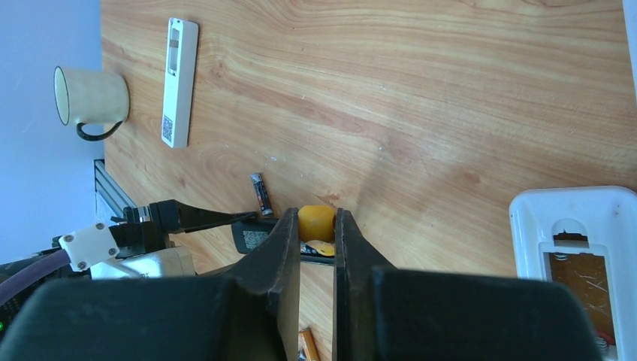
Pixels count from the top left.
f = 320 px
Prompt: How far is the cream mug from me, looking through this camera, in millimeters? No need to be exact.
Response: 489

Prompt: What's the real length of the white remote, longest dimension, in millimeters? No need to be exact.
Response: 147

